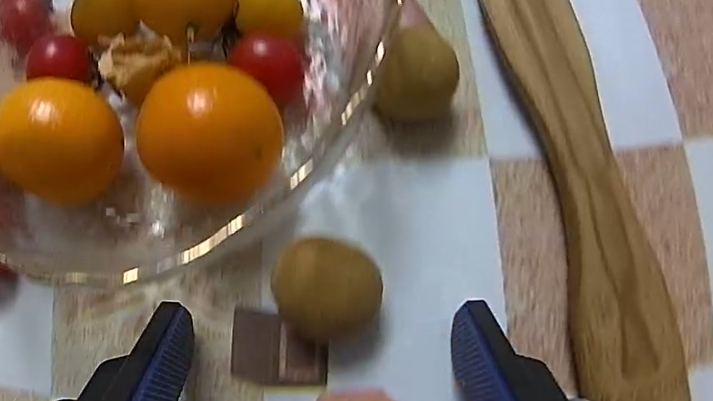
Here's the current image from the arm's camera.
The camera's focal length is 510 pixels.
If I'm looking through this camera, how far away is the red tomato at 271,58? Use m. It's roughly 0.127m from the lens.
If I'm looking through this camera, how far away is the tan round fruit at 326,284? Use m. It's roughly 0.108m from the lens.
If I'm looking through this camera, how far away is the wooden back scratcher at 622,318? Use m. It's roughly 0.109m from the lens.
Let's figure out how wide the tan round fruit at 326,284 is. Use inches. Around 1.0in, I'd say.
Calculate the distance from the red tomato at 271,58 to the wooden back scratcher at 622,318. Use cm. The distance is about 11.1cm.
